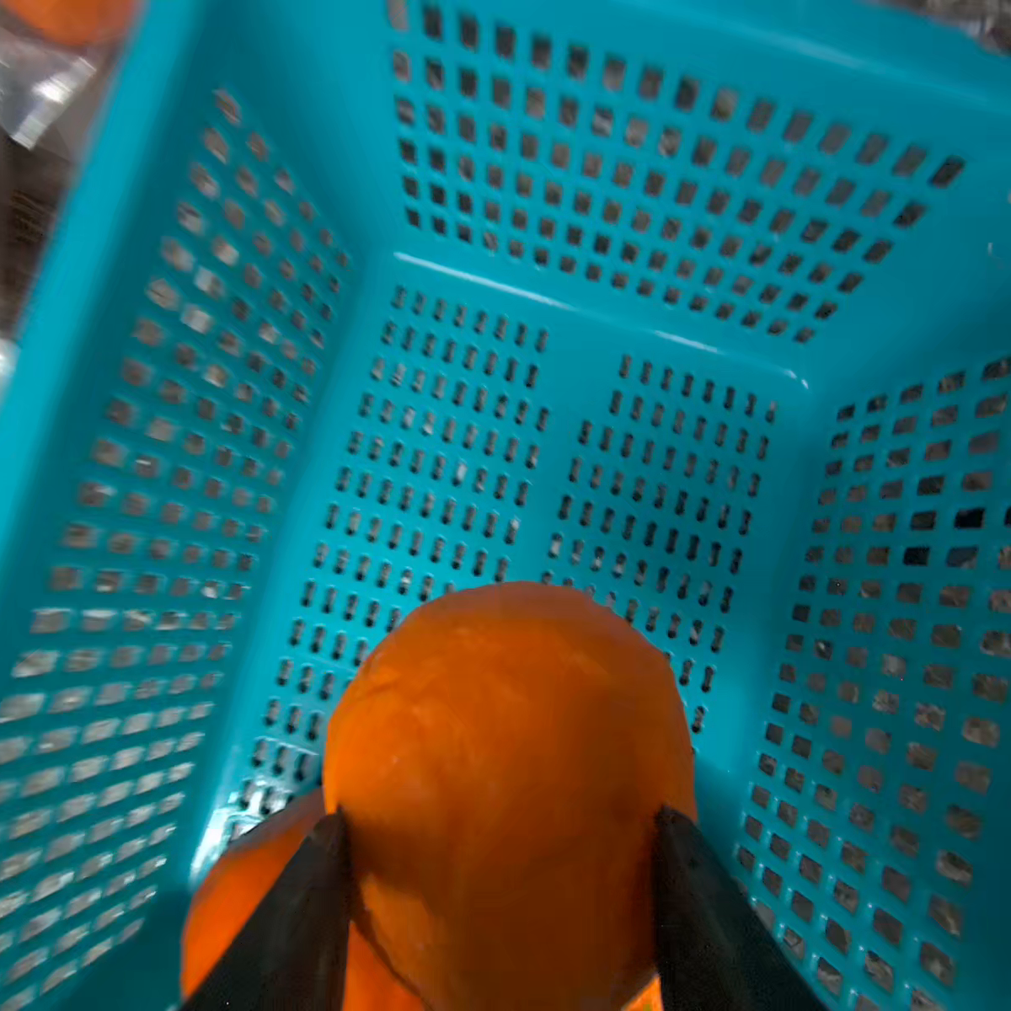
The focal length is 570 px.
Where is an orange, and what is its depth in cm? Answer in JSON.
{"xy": [510, 742], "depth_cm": 8.4}
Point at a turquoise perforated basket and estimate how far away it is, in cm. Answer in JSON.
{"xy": [706, 310], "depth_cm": 22.3}
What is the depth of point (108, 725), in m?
0.179
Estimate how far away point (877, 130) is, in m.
0.149
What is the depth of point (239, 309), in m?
0.187
